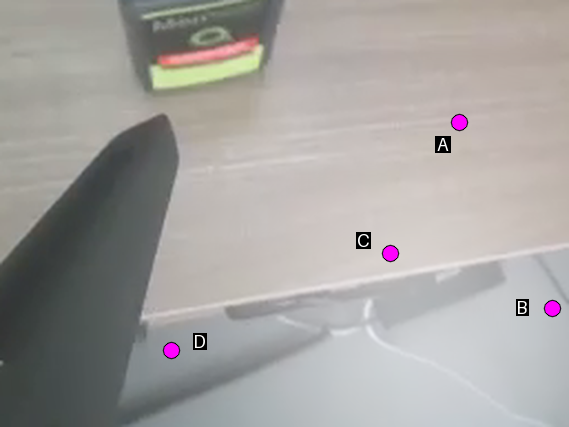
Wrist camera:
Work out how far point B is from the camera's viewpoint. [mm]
1168 millimeters.
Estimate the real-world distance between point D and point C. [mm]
796 millimeters.
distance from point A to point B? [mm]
882 millimeters.
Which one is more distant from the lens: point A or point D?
Point D.
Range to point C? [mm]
370 millimeters.
